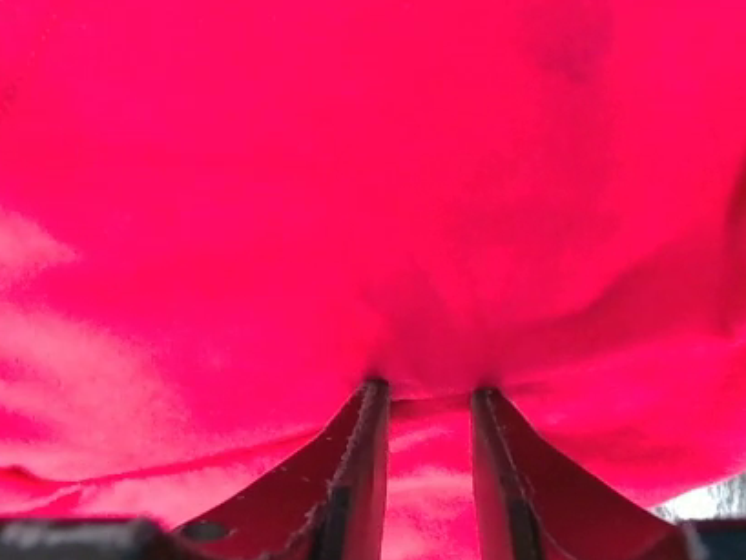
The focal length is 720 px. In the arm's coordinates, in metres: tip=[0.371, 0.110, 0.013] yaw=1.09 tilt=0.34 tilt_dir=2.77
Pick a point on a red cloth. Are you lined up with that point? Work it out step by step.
Red cloth: at (633, 145)
Where the gripper would land: (427, 399)
Error right in the picture ≈ 0.034 m
Error up in the picture ≈ 0.055 m
Picture right, in the arm's axes = (cos(yaw), sin(yaw)) = (cos(1.09), sin(1.09)) = (0.462, 0.887)
Picture up, in the arm's axes = (-sin(yaw), cos(yaw)) = (-0.887, 0.462)
Move = error right * picture right + error up * picture up = 0.034 * (0.462, 0.887) + 0.055 * (-0.887, 0.462) = (-0.033, 0.056) m
Goal = tip + move = (0.371, 0.110) + (-0.033, 0.056) = (0.338, 0.166) m
Length of the move = sqrt((-0.033)^2 + 0.056^2) = 0.065 m
Lined up (within 0.02 m)? 0.065 >= 0.02, so no
